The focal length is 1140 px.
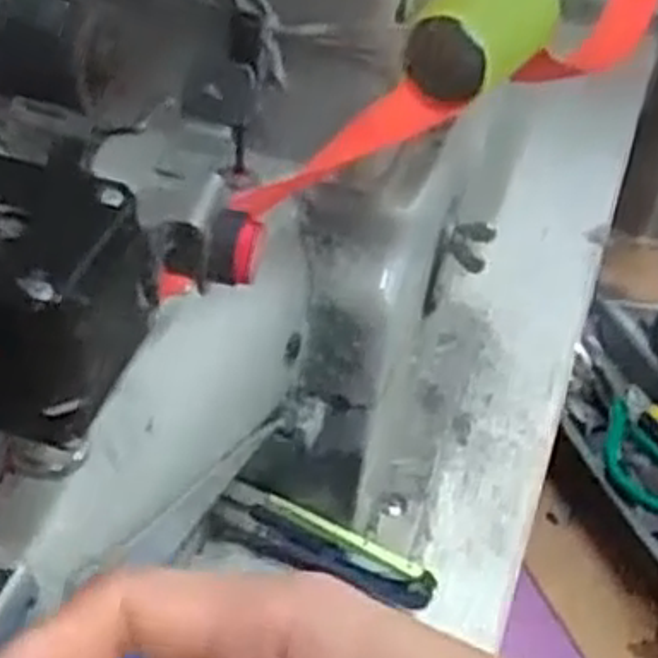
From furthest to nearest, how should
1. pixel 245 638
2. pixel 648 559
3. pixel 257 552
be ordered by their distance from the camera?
pixel 648 559
pixel 257 552
pixel 245 638

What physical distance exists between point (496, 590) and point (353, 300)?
173 mm

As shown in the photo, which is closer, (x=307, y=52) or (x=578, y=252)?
(x=307, y=52)

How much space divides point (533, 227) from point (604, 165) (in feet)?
0.349

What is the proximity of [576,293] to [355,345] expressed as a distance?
0.979 feet

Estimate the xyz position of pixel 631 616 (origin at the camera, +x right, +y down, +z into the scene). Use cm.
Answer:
(21.1, 20.0, 78.9)

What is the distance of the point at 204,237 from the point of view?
0.852ft

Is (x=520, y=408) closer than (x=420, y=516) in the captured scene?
No

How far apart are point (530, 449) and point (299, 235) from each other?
217mm

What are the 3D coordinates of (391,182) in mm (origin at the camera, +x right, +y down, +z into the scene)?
(23, -53, 414)

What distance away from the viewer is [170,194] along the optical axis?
0.265 metres

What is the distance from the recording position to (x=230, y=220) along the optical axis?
0.873ft

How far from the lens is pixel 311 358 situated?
0.420m

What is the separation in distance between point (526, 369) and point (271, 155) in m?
0.264

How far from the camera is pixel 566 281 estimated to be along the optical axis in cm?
68.3

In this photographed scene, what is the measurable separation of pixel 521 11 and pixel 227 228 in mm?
199

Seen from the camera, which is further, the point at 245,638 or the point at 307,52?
the point at 307,52

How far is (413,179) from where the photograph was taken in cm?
42.0

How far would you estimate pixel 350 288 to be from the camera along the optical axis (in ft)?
1.365

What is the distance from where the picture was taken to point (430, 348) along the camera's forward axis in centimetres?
60.4

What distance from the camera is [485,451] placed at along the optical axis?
0.567 metres

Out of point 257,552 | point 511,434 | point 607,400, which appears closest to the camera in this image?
point 257,552

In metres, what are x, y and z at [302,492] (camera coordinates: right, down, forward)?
(-0.011, 0.069, 0.473)
